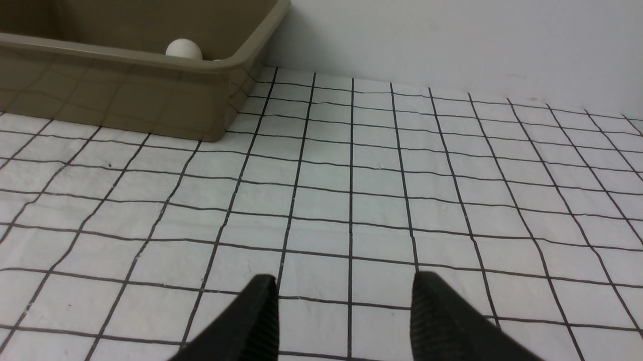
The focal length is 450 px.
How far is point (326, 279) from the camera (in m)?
0.31
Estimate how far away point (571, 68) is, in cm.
54.4
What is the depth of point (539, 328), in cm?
29.8
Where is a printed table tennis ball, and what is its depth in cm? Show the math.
Location: (182, 48)
Edge pixels: (168, 46), (200, 50)
Size in the image = √((200 − 168)² + (50 − 46)²) = 32 px
Physical size ≈ 3.5 cm
Depth = focal length × physical size / size in the image = 450 × 3.5 / 32 = 49.2 cm
